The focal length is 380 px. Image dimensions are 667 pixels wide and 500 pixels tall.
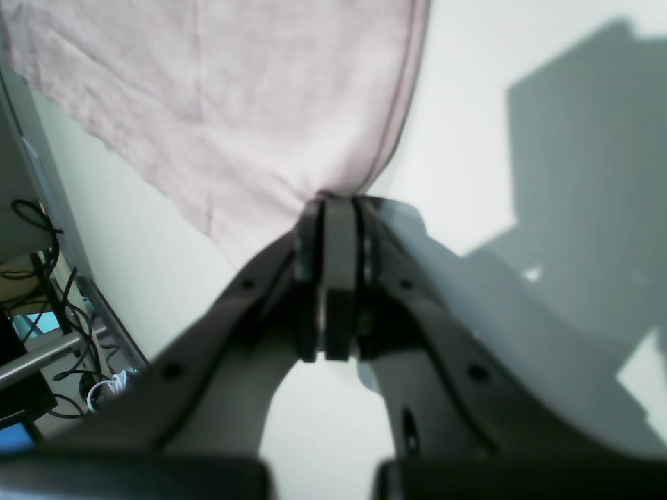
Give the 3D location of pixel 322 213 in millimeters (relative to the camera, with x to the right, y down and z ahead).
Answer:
(-3, -10, 107)

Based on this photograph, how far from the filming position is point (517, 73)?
75 millimetres

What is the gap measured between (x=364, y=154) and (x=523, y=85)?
0.044 m

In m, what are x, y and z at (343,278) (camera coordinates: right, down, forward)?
(0.002, 0.007, 0.091)

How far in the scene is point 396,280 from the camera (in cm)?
8.8

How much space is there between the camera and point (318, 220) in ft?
0.342

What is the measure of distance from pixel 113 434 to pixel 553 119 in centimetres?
9.3

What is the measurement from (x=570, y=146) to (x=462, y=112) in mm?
24

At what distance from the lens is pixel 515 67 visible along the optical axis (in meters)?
0.075

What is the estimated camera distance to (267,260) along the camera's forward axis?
0.095 meters

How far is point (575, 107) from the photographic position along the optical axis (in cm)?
7.0

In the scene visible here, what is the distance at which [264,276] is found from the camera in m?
0.089

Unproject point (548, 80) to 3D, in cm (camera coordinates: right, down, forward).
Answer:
(4.1, -3.2, 7.2)

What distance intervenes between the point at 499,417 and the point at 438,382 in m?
0.011

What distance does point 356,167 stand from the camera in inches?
4.36

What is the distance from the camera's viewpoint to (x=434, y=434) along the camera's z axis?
68mm

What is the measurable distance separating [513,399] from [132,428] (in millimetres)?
58
